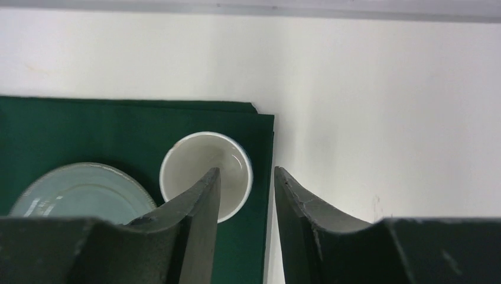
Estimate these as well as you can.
Input: Please report the distance between the lens and the plate at (x=85, y=189). (Unit: cm) Roughly is fine.
Output: That's 33 cm.
Input: Is the green cloth at (x=58, y=132) leftwards compared to the claw? Answer yes or no.
Output: Yes
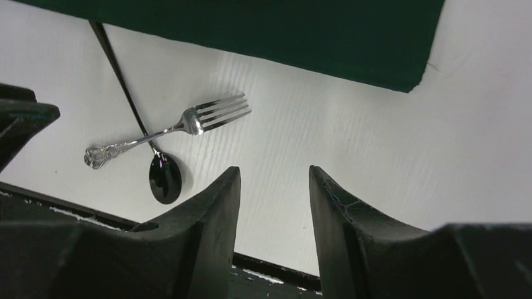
Input: Please report the distance between the lens and the green cloth at (x=346, y=27). (Unit: cm) Roughly is fine.
Output: That's 26 cm.
Input: Is the thin metal utensil at (x=166, y=181) leftwards compared to the claw? Answer yes or no.
Output: Yes
